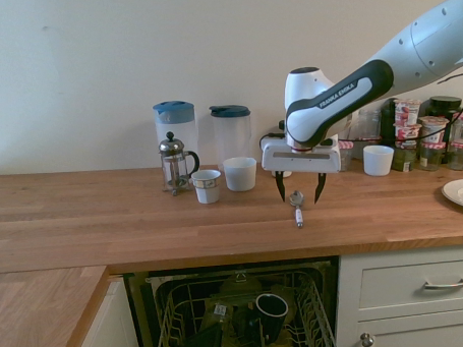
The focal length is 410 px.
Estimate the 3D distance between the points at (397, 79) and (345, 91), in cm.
9.3
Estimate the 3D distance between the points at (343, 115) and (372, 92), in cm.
7.4
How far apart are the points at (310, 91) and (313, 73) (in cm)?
3.7
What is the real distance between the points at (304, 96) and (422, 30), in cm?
31.0
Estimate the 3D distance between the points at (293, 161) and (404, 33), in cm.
42.1
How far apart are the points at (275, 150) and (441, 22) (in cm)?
48.7
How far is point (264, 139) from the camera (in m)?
1.01
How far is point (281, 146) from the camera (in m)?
1.00
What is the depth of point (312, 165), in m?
1.02
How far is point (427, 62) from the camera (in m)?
0.67
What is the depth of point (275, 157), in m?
1.02
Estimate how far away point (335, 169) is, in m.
1.02
